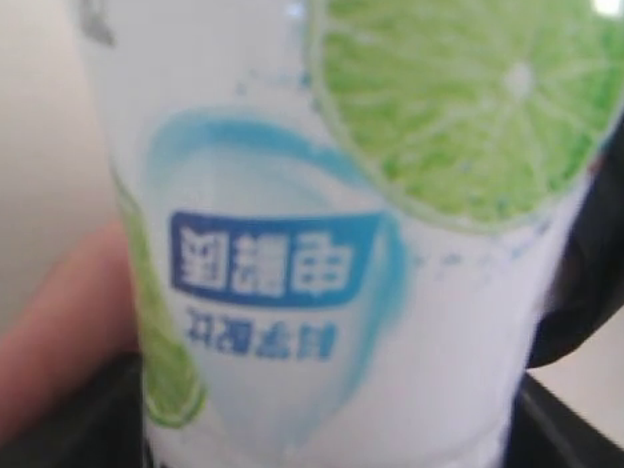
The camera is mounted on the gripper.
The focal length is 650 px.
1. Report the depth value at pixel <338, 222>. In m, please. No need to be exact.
roughly 0.07 metres
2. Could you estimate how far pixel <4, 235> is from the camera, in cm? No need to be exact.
roughly 18 centimetres
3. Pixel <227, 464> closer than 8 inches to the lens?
yes
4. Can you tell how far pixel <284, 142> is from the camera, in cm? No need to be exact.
roughly 7 centimetres
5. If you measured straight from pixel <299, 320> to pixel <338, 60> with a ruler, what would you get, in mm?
roughly 29 millimetres
